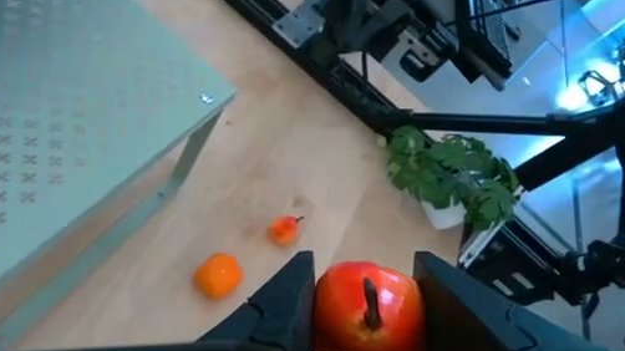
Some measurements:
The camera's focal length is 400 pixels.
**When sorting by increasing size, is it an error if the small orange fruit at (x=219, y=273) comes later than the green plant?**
yes

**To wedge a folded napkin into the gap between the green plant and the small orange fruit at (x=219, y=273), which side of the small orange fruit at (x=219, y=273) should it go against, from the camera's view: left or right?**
right

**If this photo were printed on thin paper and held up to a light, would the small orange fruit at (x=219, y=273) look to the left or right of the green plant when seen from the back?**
right

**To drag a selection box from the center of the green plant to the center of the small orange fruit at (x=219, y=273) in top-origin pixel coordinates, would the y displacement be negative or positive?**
positive

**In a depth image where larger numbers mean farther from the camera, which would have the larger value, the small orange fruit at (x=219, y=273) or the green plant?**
the green plant

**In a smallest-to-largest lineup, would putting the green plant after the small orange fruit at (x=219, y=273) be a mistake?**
no

